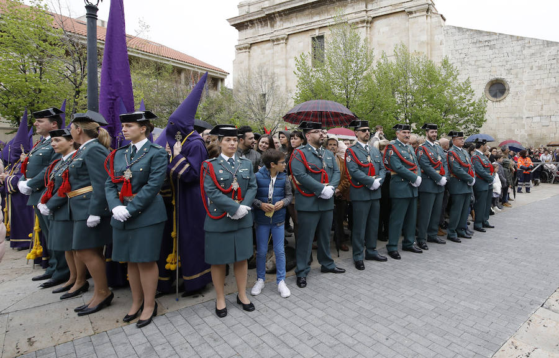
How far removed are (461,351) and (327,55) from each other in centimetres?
1878

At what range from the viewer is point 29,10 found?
1352cm

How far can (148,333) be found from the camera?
10.7ft

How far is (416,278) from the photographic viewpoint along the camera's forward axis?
4691 millimetres

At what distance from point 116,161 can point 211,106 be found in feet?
77.5

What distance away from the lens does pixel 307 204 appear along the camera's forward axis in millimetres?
4586

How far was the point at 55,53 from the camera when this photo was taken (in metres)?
13.2

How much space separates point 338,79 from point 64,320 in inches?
701

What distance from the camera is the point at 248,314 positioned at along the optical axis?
3.67 meters

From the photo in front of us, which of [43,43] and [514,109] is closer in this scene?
[43,43]

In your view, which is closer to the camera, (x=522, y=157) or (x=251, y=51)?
(x=522, y=157)

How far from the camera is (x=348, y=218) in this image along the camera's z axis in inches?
278

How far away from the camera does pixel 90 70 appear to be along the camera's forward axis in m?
4.56

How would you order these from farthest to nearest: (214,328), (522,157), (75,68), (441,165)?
(522,157), (75,68), (441,165), (214,328)

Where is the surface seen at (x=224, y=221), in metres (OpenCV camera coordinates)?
(-0.63, 0.49, 3.56)

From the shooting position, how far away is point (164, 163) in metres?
3.41

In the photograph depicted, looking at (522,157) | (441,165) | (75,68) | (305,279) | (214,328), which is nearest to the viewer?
(214,328)

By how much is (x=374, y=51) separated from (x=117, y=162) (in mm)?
25451

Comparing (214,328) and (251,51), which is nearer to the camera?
(214,328)

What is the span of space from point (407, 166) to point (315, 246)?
2398mm

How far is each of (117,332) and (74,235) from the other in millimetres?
1213

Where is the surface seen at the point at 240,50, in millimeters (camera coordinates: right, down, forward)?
(-4023, -13084, 31688)

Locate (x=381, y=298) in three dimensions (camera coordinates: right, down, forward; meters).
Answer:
(1.33, 1.55, 4.05)
